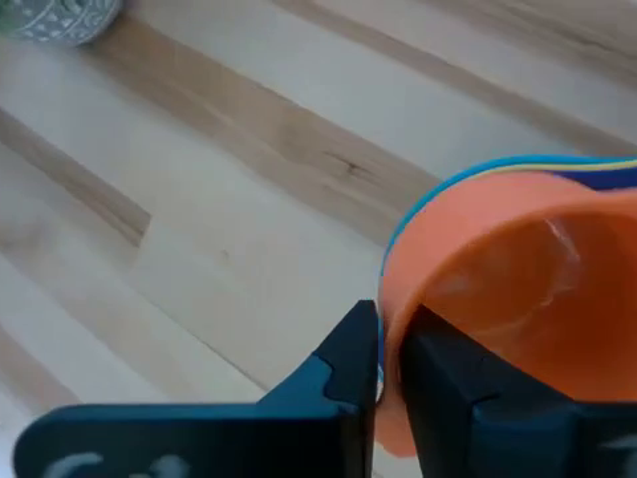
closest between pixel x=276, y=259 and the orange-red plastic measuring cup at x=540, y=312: the orange-red plastic measuring cup at x=540, y=312
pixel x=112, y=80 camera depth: 264 millimeters
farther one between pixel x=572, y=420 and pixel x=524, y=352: pixel x=524, y=352
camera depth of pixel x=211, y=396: 232 millimeters
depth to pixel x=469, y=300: 123 millimeters
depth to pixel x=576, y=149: 155 millimeters
